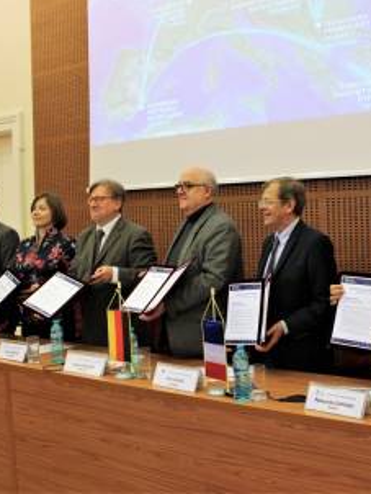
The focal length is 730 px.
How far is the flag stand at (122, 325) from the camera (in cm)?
276.8
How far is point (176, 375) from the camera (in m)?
2.536
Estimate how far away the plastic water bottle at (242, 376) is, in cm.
234.4
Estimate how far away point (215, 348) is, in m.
2.484
